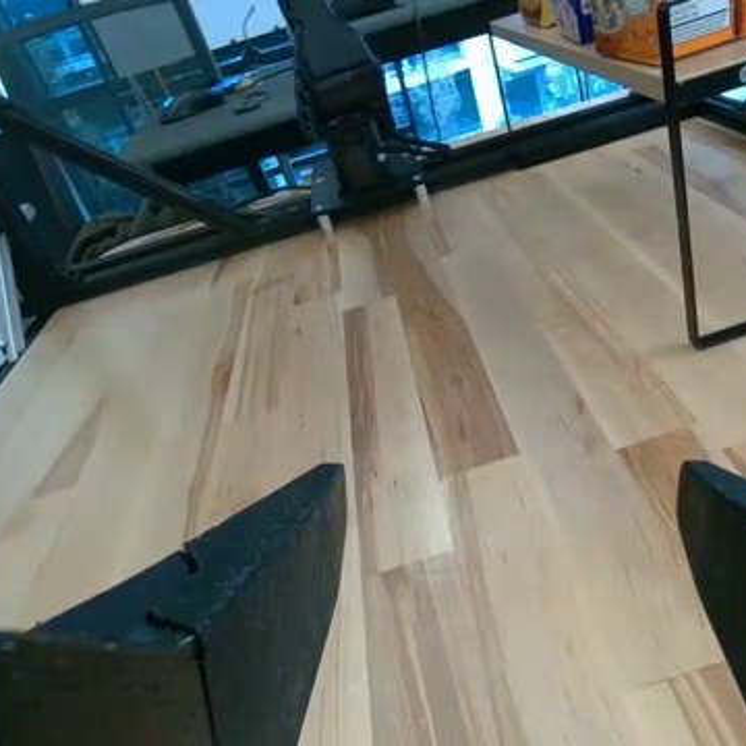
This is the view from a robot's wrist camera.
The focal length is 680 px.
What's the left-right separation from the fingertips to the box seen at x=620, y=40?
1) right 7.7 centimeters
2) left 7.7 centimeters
1
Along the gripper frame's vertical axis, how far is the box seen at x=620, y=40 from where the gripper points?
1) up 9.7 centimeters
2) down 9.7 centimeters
1
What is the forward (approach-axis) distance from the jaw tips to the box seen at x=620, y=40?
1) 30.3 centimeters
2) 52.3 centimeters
1
